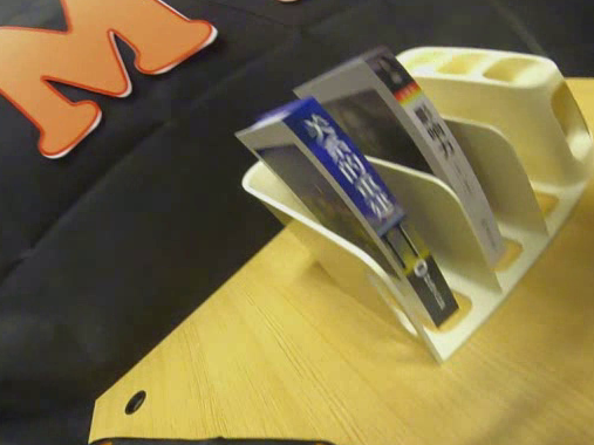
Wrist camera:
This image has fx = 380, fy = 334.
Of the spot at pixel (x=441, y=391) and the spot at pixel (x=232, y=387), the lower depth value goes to the spot at pixel (x=441, y=391).
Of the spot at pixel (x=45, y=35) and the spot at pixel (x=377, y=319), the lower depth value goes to the spot at pixel (x=377, y=319).
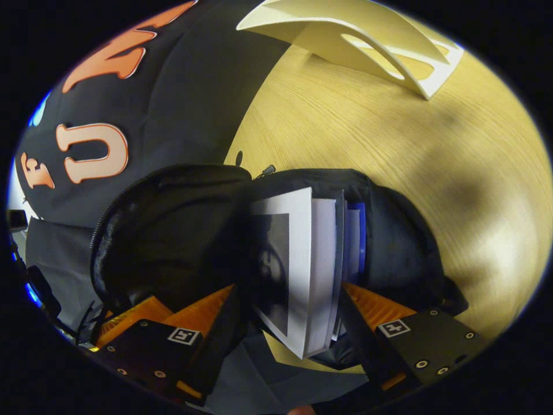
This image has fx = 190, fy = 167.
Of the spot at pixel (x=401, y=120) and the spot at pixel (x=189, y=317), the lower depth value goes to the spot at pixel (x=189, y=317).
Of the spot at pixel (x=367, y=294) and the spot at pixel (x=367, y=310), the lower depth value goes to the spot at pixel (x=367, y=310).
